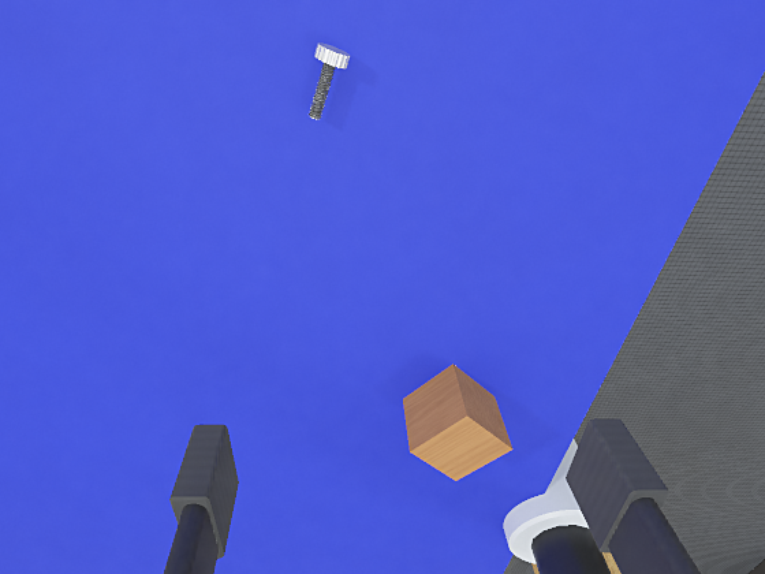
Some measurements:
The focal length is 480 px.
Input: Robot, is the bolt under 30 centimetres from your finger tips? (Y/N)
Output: Y.
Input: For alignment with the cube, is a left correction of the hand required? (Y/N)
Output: N.
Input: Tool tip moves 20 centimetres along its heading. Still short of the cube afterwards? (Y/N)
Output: N.
